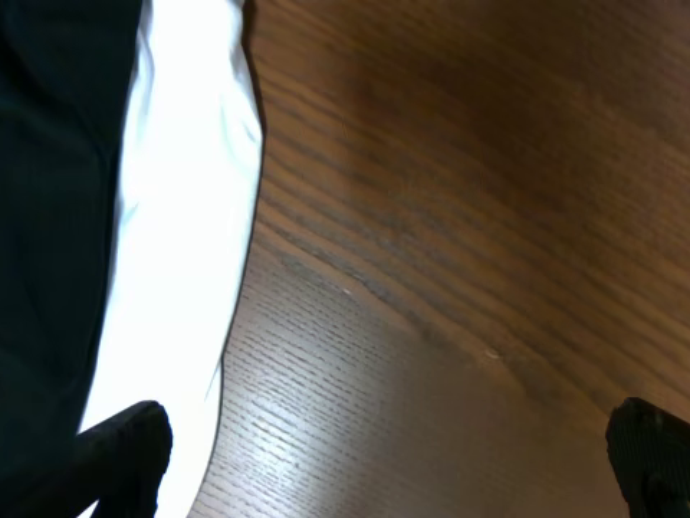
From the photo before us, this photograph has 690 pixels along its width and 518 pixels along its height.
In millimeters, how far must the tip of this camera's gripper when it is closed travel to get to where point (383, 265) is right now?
137

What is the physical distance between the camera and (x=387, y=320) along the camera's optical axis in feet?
0.759

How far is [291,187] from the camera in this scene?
0.745 feet

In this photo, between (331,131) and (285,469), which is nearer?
(331,131)

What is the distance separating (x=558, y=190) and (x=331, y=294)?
122 mm

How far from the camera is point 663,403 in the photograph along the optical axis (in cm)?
22.6

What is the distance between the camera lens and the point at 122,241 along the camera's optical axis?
226mm

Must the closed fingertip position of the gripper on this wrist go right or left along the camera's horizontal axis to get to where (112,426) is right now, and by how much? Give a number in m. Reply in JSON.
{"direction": "left", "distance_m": 0.047}

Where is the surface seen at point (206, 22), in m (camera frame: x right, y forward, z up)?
(-0.060, 0.209, 0.103)

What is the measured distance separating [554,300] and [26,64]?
259mm

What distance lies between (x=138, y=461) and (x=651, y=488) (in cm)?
9.3

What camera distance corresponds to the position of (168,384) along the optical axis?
237mm

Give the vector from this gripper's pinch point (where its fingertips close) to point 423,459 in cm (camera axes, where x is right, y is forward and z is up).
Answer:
(3.2, 14.4, -7.0)

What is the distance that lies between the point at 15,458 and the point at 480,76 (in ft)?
0.941

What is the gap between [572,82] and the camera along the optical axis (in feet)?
0.693

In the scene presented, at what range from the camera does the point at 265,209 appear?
0.753ft

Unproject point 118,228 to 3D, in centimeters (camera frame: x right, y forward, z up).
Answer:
(-10.3, 22.5, 1.4)

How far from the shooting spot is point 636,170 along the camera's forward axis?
21.3 centimetres

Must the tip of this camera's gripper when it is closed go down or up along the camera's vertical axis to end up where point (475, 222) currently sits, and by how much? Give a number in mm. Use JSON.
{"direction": "up", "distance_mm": 52}

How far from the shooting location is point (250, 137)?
0.219 meters

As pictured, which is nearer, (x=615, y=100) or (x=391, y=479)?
(x=615, y=100)

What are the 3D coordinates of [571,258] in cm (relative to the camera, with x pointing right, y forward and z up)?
(11.2, 22.1, 0.0)

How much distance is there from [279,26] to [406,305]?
14.4cm

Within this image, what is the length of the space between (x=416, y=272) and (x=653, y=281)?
4.71 inches
